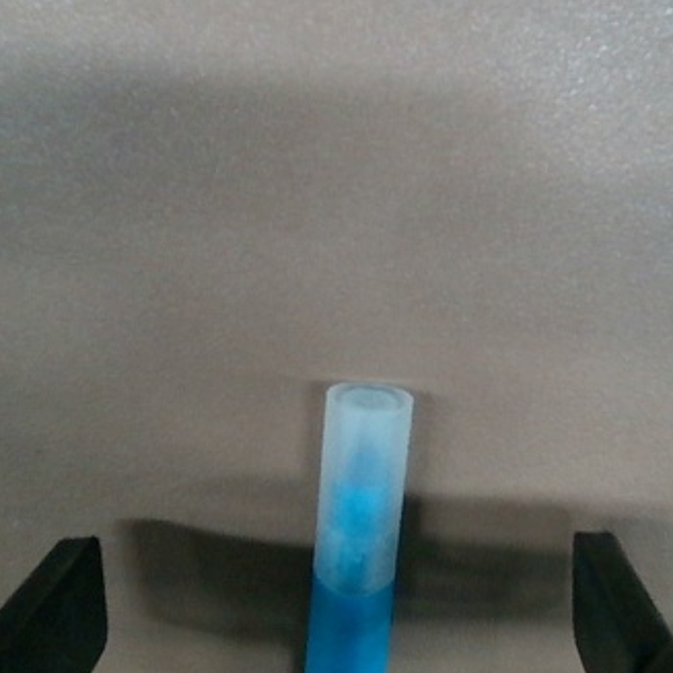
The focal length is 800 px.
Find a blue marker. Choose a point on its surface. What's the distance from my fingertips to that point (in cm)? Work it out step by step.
Where the fingertips would meet: at (339, 548), depth ≈ 16.4 cm
Blue marker: at (355, 587), depth ≈ 13.7 cm
Ahead = object depth - fingertip depth = 13.7 - 16.4 = -2.7 cm
Right of the fingertips ≈ 0.4 cm
Down from the fingertips ≈ -0.3 cm
Total distance = sqrt(ahead^2 + right^2 + down^2) = sqrt((-2.7)^2 + 0.4^2 + (-0.3)^2) = 2.7 cm
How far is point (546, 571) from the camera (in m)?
0.15
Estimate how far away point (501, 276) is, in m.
0.14
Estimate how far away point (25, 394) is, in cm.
14.4
